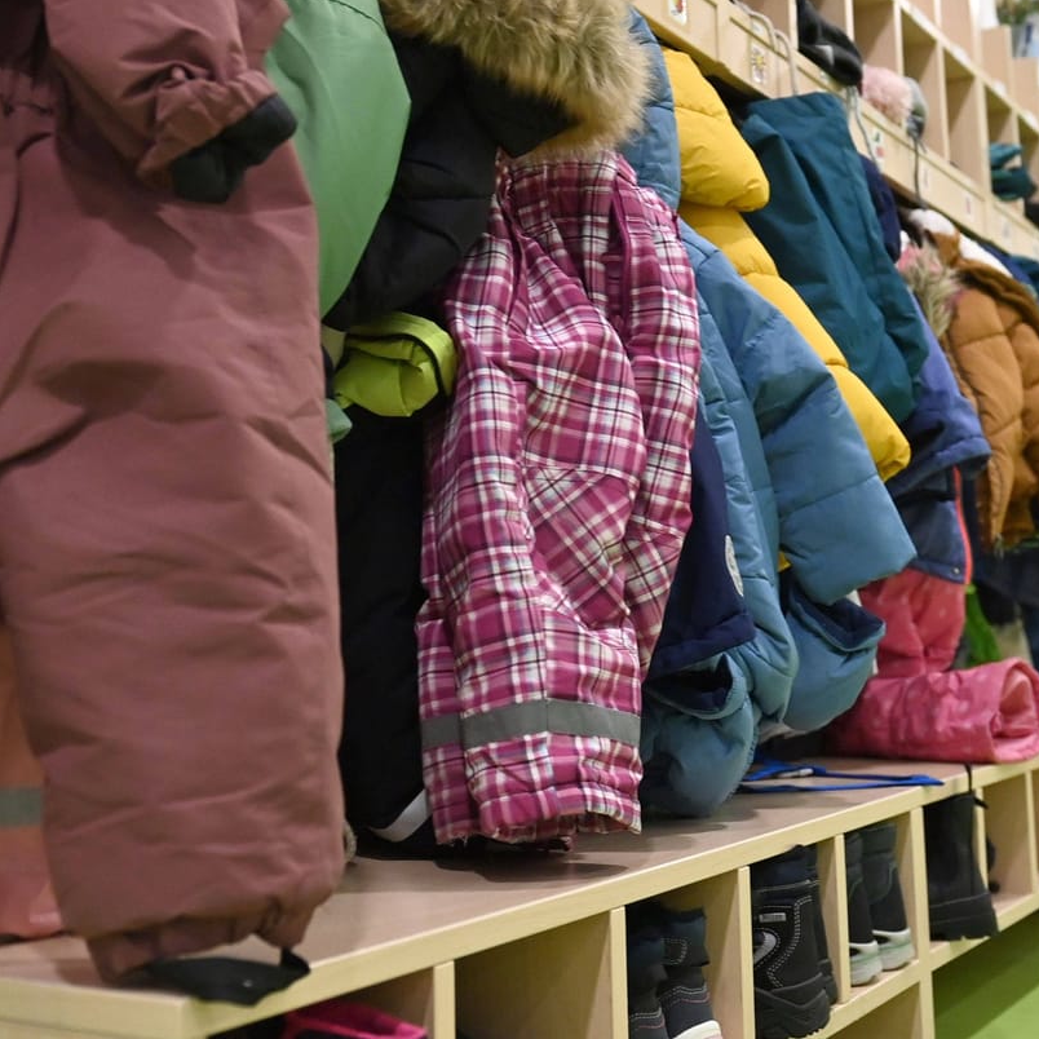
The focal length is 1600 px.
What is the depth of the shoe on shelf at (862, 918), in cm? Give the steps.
Opposite edges: (859, 830), (866, 985)
Real span ≈ 17.8 cm
Apparent span = √((866 − 859)² + (985 − 830)²) = 155 px
Depth = focal length × real span / apparent span = 1600 × 17.8 / 155 = 183.7 cm
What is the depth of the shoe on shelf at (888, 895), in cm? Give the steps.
Opposite edges: (875, 824), (896, 969)
Real span ≈ 17.6 cm
Apparent span = √((896 − 875)² + (969 − 824)²) = 147 px
Depth = focal length × real span / apparent span = 1600 × 17.6 / 147 = 191.6 cm
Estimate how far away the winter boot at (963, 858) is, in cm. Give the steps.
Opposite edges: (946, 797), (964, 940)
Real span ≈ 18.9 cm
Apparent span = √((964 − 946)² + (940 − 797)²) = 144 px
Depth = focal length × real span / apparent span = 1600 × 18.9 / 144 = 210.0 cm
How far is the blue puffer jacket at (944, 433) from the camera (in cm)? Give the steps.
Opposite edges: (947, 355), (910, 568)
Real span ≈ 31.9 cm
Apparent span = √((947 − 910)² + (568 − 355)²) = 216 px
Depth = focal length × real span / apparent span = 1600 × 31.9 / 216 = 236.3 cm
